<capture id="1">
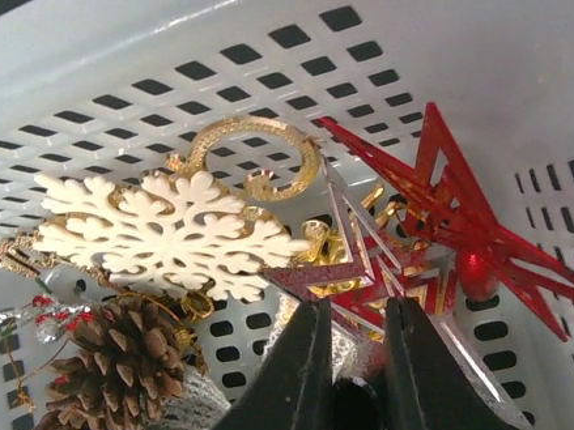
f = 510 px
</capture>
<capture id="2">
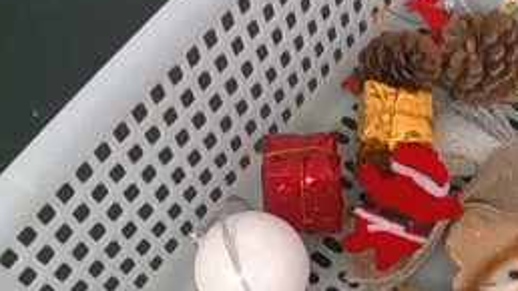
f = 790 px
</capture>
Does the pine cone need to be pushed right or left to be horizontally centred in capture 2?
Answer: left
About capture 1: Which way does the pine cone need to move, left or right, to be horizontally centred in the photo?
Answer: right
